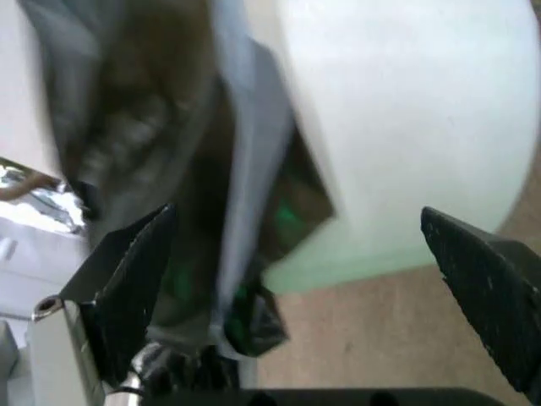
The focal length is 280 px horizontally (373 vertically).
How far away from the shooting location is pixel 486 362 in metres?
0.356

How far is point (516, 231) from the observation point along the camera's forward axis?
0.368 m

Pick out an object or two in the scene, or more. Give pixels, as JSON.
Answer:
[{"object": "pale bin wall", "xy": [406, 127]}, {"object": "bag", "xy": [169, 169]}]
